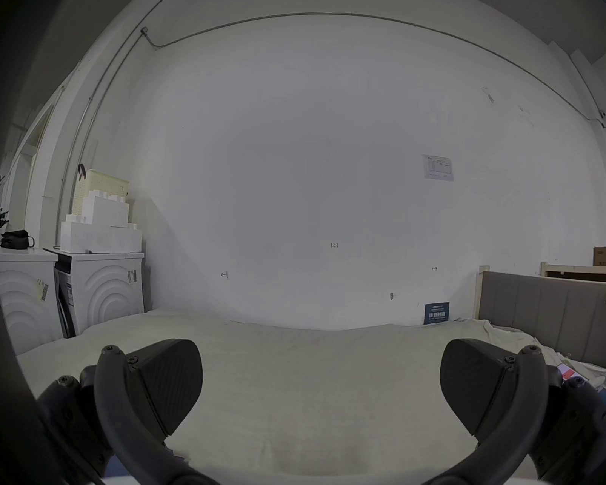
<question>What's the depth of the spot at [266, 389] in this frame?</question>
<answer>0.544 metres</answer>
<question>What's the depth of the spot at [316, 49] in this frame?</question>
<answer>1.249 metres</answer>
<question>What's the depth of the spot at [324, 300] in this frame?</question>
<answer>1.169 metres</answer>
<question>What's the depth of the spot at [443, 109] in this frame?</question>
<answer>1.130 metres</answer>
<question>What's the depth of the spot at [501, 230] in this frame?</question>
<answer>1.052 metres</answer>
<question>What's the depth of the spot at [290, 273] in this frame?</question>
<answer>1.197 metres</answer>
